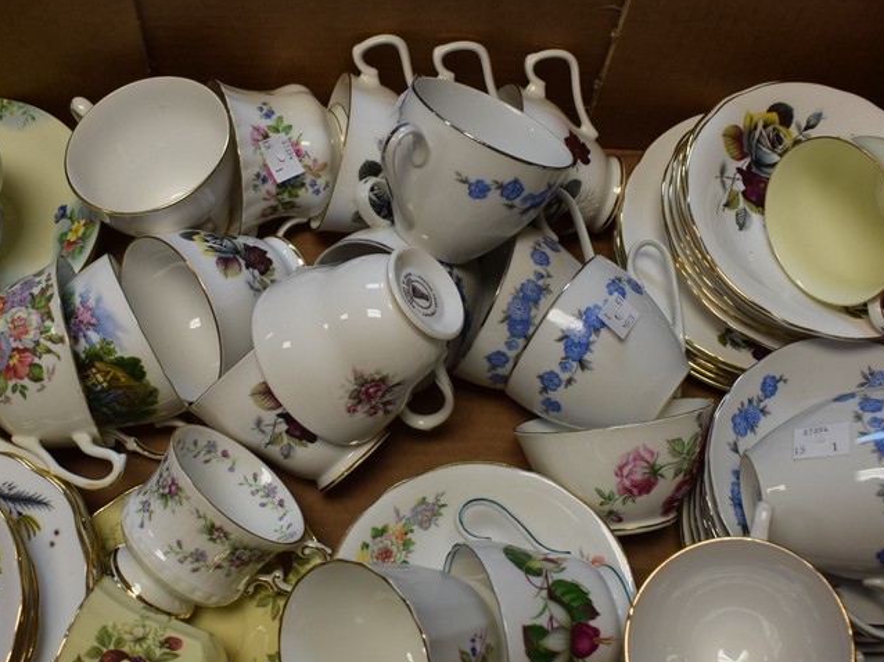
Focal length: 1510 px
the floral bowl at column 625, row 463 distance from lens:
63.0 centimetres
the white porcelain cup at column 858, row 496 distance from lens:
60.0 centimetres
the stack of plates at column 730, row 225 distance from lens:
72.2 centimetres
the bone china cup at column 741, row 651 distance from lens:
62.0 centimetres
point column 24, row 344 distance from lens:
62.1 centimetres
point column 620, row 400 distance from lens:
64.4 centimetres
